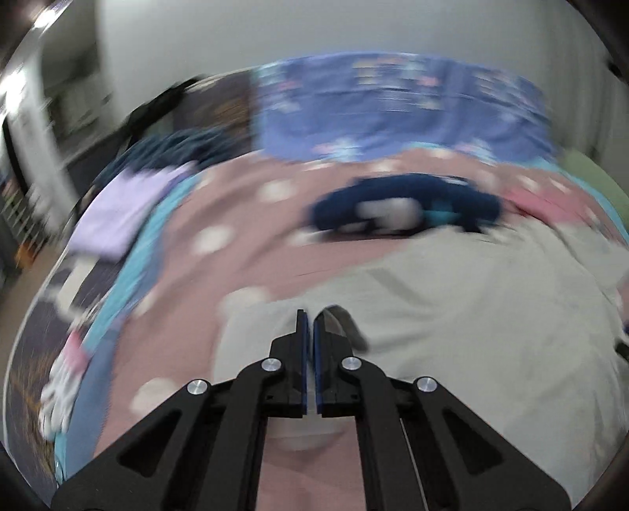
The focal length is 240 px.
Pick the farther one: the surface at column 518, row 259 or the surface at column 392, row 128.
surface at column 392, row 128
Looking at this photo, would you say the surface at column 270, row 440 is nearer to the camera than the surface at column 416, row 248?
yes
The surface at column 369, row 225 and the surface at column 119, row 339: which of them is farther from the lens?
surface at column 369, row 225
Would the surface at column 388, row 247 be more than 80 cm from the camera in this shot?
no
Determine the distance from the surface at column 119, row 339 to the surface at column 388, row 247. Report lengths in centimeters. Just the number.
45.6
